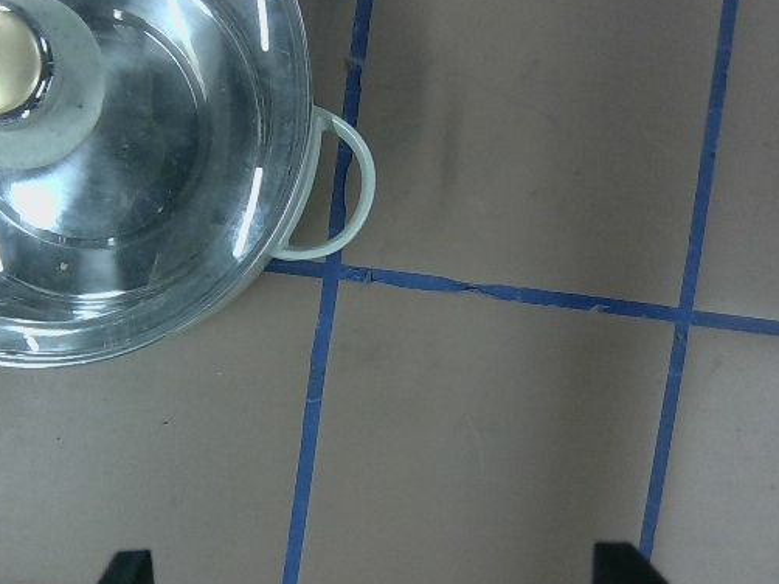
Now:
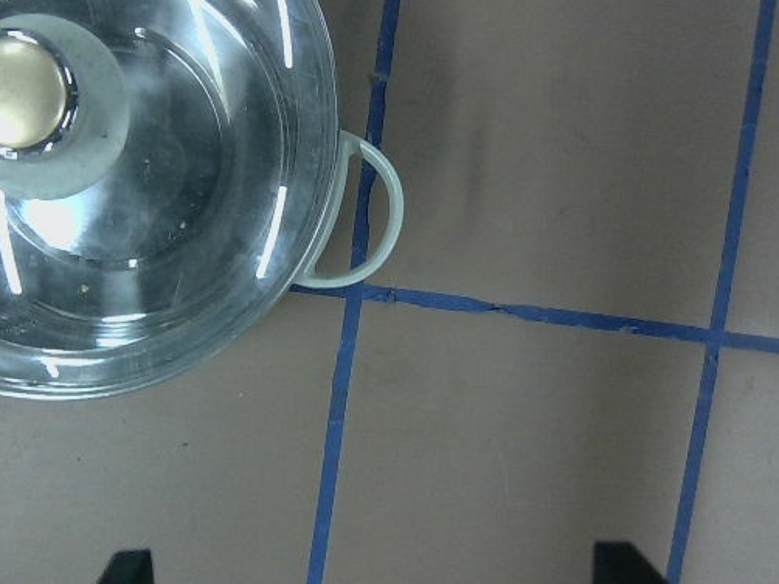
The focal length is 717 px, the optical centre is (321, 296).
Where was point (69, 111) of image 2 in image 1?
[44, 79]
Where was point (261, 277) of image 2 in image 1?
[236, 249]
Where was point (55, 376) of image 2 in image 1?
[32, 346]
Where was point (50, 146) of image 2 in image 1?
[26, 113]
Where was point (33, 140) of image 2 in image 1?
[9, 107]
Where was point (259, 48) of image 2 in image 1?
[233, 26]
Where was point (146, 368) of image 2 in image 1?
[123, 338]
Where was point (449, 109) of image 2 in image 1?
[423, 93]
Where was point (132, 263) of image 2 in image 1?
[111, 241]
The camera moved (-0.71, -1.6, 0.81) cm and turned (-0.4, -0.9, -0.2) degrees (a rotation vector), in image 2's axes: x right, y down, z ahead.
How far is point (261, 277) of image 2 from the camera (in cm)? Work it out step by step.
Match in image 1: (236, 249)
Lens distortion: small
Corrected for the turn = (236, 249) rotated by (0.4, 0.9, 0.2) degrees = (248, 244)
Shift in y = 244 - 277 = -33 px
Pixels from centre = 244 - 296 = -52 px
Depth = (focal length × move down - pixels from centre × move ahead) / shift = (717 × (-1.6) - (-52) × 0.81) / (-33) = (-1147.2 - (-42.12)) / (-33) = -1105.08 / (-33) = 33.5 cm
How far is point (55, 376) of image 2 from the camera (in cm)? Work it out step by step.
Match in image 1: (32, 346)
Lens distortion: small
Corrected for the turn = (32, 346) rotated by (0.4, 0.9, 0.2) degrees = (45, 340)
Shift in y = 340 - 376 = -36 px
Pixels from centre = 340 - 296 = 44 px
Depth = (focal length × move down - pixels from centre × move ahead) / shift = (717 × (-1.6) - 44 × 0.81) / (-36) = (-1147.2 - 35.64) / (-36) = -1182.84 / (-36) = 32.9 cm
